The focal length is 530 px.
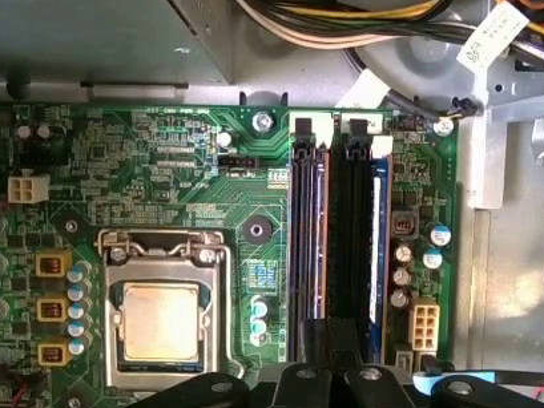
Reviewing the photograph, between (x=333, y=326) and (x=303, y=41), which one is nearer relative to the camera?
(x=333, y=326)

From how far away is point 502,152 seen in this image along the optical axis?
214mm

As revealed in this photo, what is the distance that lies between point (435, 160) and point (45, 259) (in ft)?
0.528

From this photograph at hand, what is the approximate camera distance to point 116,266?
0.697ft

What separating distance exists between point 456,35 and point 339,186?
0.244 feet

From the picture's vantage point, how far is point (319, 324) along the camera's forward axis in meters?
0.160

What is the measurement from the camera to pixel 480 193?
0.708ft

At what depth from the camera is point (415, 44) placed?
0.216 metres

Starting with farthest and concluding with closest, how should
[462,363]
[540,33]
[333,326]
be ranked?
[462,363] → [540,33] → [333,326]

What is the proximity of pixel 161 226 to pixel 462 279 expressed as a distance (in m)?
0.129

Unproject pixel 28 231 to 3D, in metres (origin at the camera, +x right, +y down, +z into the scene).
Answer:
(-0.099, 0.011, 0.215)

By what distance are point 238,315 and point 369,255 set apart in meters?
0.061

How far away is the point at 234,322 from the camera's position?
21.7 centimetres

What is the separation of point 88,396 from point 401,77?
0.186 meters

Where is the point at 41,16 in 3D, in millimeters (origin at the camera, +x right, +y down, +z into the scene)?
(-47, -38, 108)

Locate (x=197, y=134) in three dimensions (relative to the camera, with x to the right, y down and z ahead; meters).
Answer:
(-0.030, -0.028, 0.210)

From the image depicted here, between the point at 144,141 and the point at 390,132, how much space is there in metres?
0.098

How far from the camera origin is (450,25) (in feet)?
0.664

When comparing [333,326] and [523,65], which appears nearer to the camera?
[333,326]

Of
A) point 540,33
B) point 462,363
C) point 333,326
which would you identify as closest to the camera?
point 333,326

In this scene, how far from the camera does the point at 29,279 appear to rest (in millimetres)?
217

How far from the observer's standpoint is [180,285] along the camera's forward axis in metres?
0.212

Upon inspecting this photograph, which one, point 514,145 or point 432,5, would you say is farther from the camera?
point 514,145
